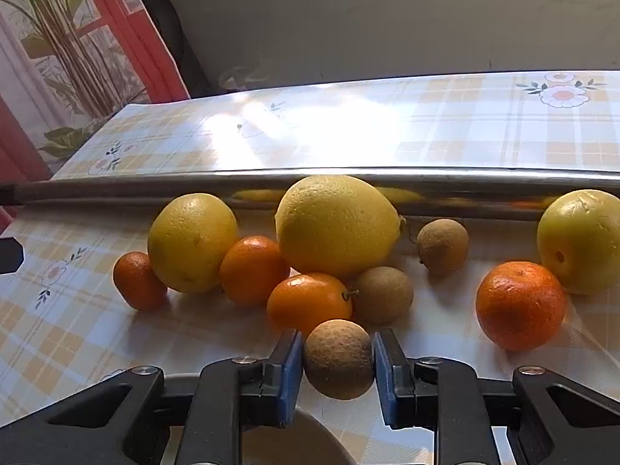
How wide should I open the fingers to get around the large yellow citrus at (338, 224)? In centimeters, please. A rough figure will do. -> 6
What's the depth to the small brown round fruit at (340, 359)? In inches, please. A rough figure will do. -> 5
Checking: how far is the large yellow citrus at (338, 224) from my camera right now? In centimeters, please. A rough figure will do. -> 22
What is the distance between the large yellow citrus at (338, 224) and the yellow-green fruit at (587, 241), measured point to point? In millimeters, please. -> 112
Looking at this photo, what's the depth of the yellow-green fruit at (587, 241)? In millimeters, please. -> 171
